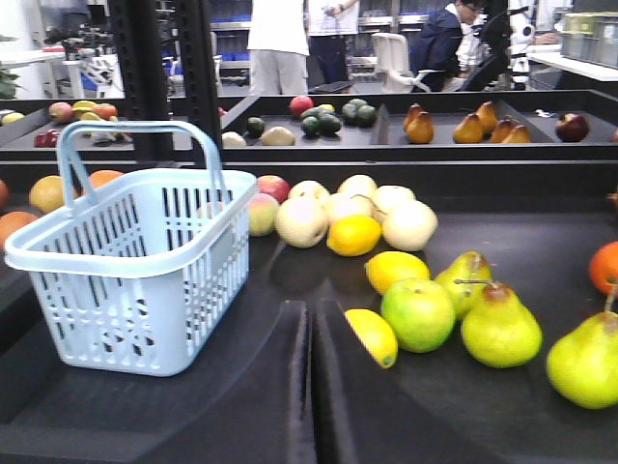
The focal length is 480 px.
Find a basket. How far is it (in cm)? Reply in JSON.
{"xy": [138, 266], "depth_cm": 42.9}
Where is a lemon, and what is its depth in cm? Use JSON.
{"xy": [374, 333], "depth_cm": 49.8}
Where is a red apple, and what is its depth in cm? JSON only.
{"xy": [275, 186], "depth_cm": 90.0}
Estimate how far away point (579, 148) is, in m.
1.026
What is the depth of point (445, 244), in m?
0.786
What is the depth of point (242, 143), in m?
1.217
